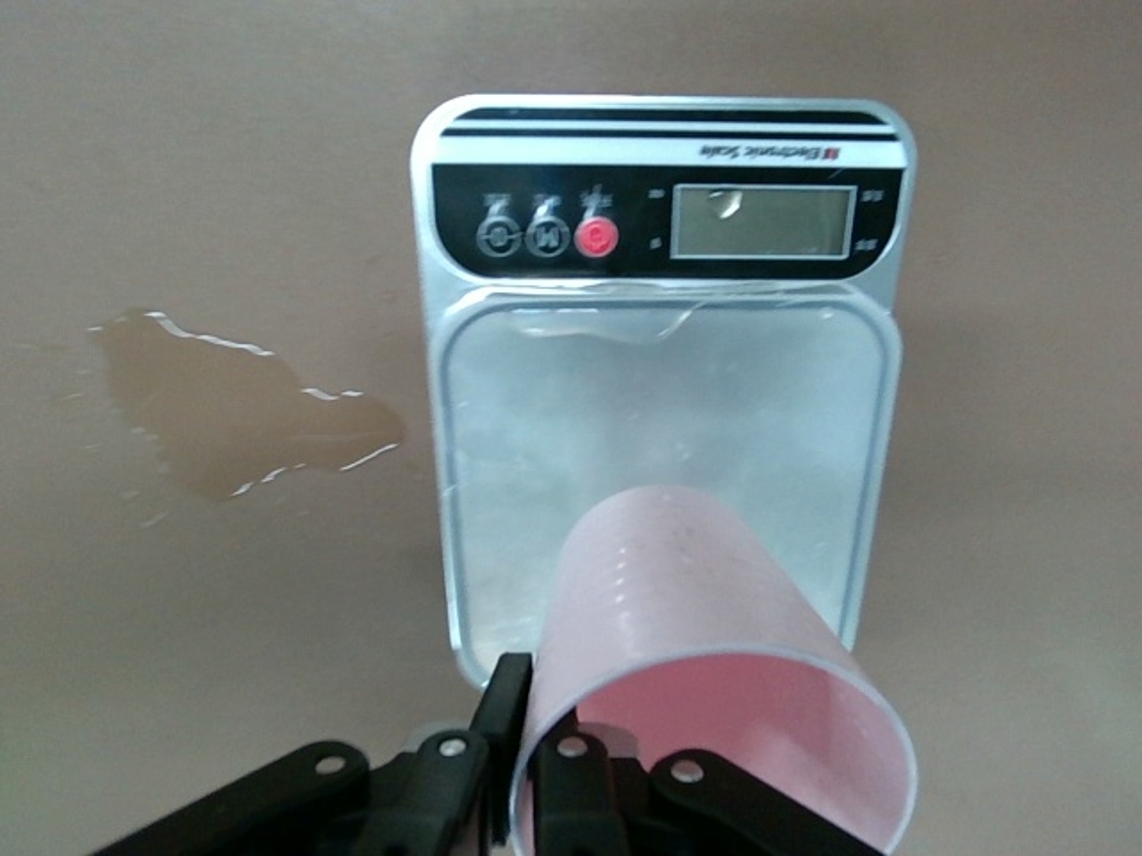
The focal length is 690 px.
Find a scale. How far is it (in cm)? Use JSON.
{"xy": [661, 275], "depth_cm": 20.9}
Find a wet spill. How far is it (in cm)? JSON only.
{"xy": [227, 411], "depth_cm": 24.6}
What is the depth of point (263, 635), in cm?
28.3
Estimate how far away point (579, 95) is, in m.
0.210
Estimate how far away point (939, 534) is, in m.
0.276
